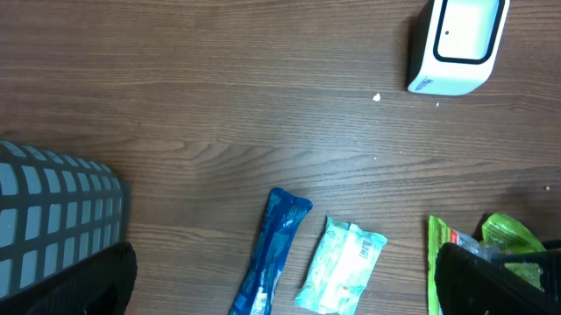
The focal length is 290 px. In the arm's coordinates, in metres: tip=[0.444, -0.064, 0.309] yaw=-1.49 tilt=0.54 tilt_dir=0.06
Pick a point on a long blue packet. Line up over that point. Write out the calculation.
Long blue packet: at (289, 208)
Where the gripper would land: (278, 201)
Gap right in the image: about 0.015 m
Gap up in the image: about -0.008 m
Image right, in the arm's axes = (cos(yaw), sin(yaw)) = (cos(-1.49), sin(-1.49)) = (0.081, -0.997)
Image up, in the arm's axes = (-sin(yaw), cos(yaw)) = (0.997, 0.081)
Move = gap right * image right + gap up * image up = 0.015 * (0.081, -0.997) + (-0.008) * (0.997, 0.081) = (-0.007, -0.016) m
Goal = tip + move = (0.444, -0.064) + (-0.007, -0.016) = (0.437, -0.080) m
Length of the move = sqrt((-0.007)^2 + (-0.016)^2) = 0.017 m
Already lined up (within 0.02 m)? 0.017 < 0.02, so yes
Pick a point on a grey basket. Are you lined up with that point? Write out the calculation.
Grey basket: at (63, 192)
Where the gripper would land: (278, 201)
Gap right in the image: about -0.193 m
Gap up in the image: about 0.015 m
Image right, in the arm's axes = (cos(yaw), sin(yaw)) = (cos(-1.49), sin(-1.49)) = (0.081, -0.997)
Image up, in the arm's axes = (-sin(yaw), cos(yaw)) = (0.997, 0.081)
Move = gap right * image right + gap up * image up = -0.193 * (0.081, -0.997) + 0.015 * (0.997, 0.081) = (-0.001, 0.194) m
Goal = tip + move = (0.444, -0.064) + (-0.001, 0.194) = (0.443, 0.130) m
Length of the move = sqrt((-0.001)^2 + 0.194^2) = 0.194 m
Lined up (within 0.02 m)? 0.194 >= 0.02, so no
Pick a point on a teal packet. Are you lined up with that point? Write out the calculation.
Teal packet: at (349, 248)
Where the gripper would land: (278, 201)
Gap right in the image: about 0.093 m
Gap up in the image: about -0.060 m
Image right, in the arm's axes = (cos(yaw), sin(yaw)) = (cos(-1.49), sin(-1.49)) = (0.081, -0.997)
Image up, in the arm's axes = (-sin(yaw), cos(yaw)) = (0.997, 0.081)
Move = gap right * image right + gap up * image up = 0.093 * (0.081, -0.997) + (-0.060) * (0.997, 0.081) = (-0.052, -0.098) m
Goal = tip + move = (0.444, -0.064) + (-0.052, -0.098) = (0.392, -0.162) m
Length of the move = sqrt((-0.052)^2 + (-0.098)^2) = 0.111 m
Lined up (within 0.02 m)? 0.111 >= 0.02, so no
